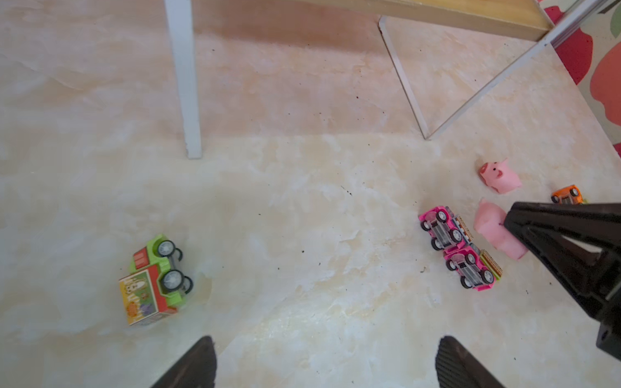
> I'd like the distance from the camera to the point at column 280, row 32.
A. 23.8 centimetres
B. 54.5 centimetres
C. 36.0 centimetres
C
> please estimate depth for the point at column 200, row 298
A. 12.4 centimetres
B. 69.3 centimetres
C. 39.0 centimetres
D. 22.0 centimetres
D
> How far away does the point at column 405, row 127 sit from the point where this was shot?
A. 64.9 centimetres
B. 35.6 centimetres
B
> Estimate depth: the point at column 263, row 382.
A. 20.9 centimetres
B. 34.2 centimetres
A
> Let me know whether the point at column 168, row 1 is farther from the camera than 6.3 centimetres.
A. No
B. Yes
B
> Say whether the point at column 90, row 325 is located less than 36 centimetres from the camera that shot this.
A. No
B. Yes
B
